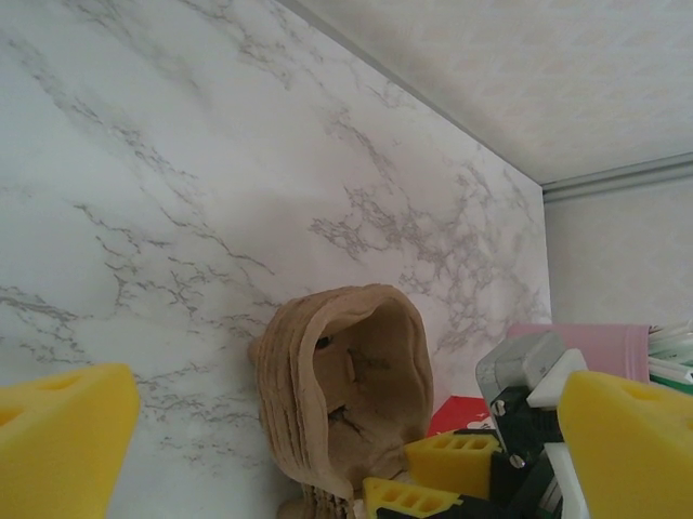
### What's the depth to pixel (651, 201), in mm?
700 millimetres

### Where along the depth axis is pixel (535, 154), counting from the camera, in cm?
65.9 centimetres

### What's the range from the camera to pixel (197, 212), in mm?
251 millimetres

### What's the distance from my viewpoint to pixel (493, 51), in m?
0.414 metres

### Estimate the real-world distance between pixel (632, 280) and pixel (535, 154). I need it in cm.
27.6 centimetres

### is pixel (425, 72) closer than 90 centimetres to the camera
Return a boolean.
true

